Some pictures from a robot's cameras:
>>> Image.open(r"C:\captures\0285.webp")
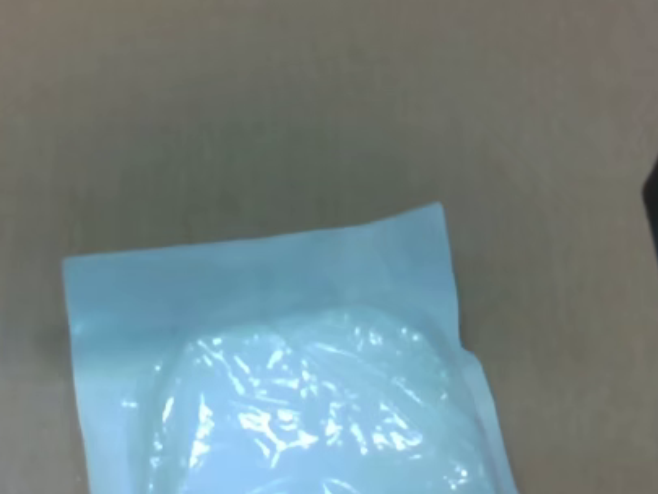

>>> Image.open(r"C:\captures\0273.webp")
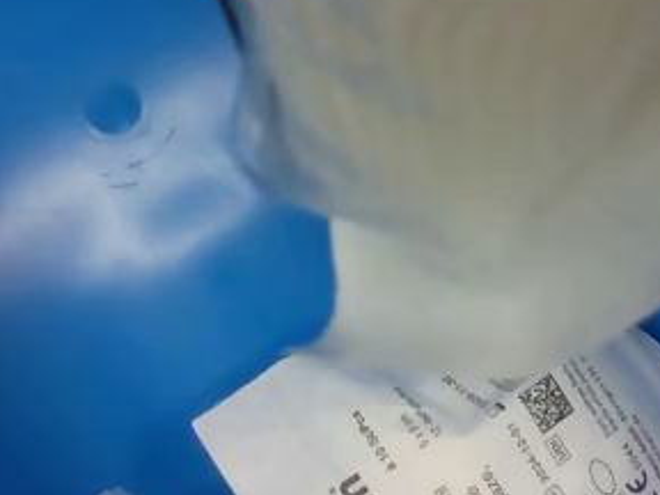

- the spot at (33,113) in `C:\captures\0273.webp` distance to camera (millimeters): 298
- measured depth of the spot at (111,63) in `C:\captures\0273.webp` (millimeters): 301
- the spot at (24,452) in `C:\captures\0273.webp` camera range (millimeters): 279
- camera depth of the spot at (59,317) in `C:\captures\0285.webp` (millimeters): 179
